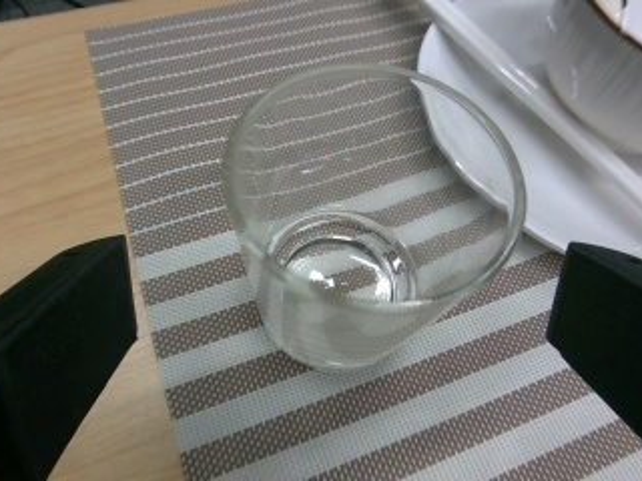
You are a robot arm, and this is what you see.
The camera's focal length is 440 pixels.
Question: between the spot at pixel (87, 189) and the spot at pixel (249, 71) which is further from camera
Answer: the spot at pixel (249, 71)

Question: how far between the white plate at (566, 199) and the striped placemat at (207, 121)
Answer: 17.3 centimetres

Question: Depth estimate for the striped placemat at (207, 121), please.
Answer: 21.5 centimetres

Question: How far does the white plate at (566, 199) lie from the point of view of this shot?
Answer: 20.1 centimetres

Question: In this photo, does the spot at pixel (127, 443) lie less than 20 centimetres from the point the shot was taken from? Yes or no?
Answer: yes

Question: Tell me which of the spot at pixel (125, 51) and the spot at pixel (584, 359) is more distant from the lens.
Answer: the spot at pixel (125, 51)

